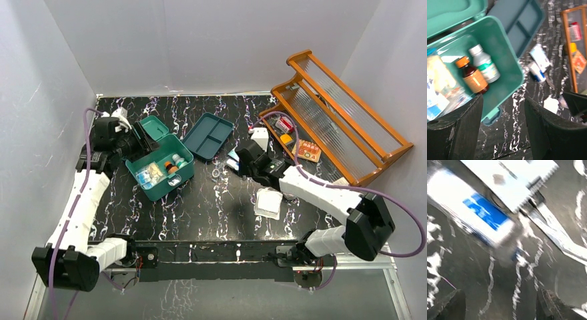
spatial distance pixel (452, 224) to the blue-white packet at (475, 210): 40 mm
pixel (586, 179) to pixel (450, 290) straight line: 170 mm
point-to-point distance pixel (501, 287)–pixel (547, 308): 156 mm
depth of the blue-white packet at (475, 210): 237 mm
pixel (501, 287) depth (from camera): 262 mm
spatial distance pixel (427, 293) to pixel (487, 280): 62 mm
